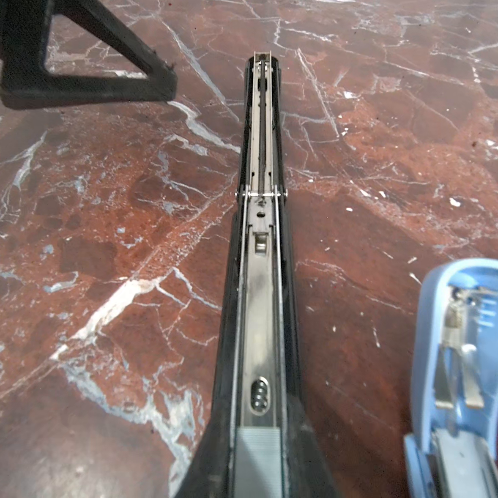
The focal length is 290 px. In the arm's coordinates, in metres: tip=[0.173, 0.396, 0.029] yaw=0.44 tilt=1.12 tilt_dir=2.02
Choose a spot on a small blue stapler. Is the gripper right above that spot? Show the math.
Small blue stapler: pixel (474, 310)
Where the gripper would land: (251, 409)
Offset right in the image ≈ 0.074 m
Offset up in the image ≈ 0.024 m
Image right, in the arm's axes = (cos(yaw), sin(yaw)) = (cos(0.44), sin(0.44)) = (0.905, 0.426)
Image up, in the arm's axes = (-sin(yaw), cos(yaw)) = (-0.426, 0.905)
Move = offset right · image right + offset up · image up = 0.074 · (0.905, 0.426) + 0.024 · (-0.426, 0.905) = (0.057, 0.053) m
New position = tip + move = (0.173, 0.396) + (0.057, 0.053) = (0.230, 0.449) m
Length of the move = √(0.057² + 0.053²) = 0.078 m
Lined up (within 0.02 m)? 0.078 ≥ 0.02, so no
